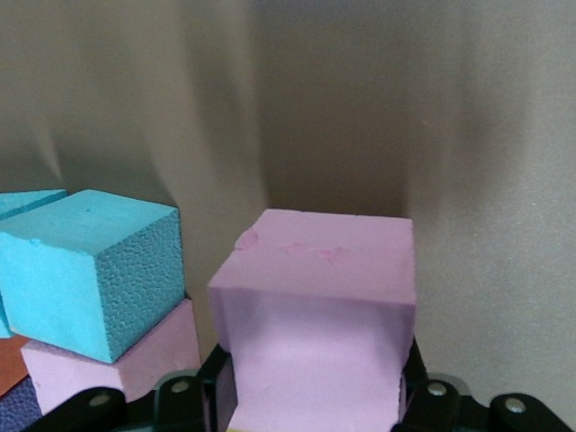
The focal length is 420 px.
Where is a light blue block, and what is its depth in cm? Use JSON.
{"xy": [90, 262], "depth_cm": 17.5}
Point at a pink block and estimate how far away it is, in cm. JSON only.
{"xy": [59, 372], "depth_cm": 20.8}
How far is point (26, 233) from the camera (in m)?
0.19
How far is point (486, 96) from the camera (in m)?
0.16
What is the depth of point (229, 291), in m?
0.12
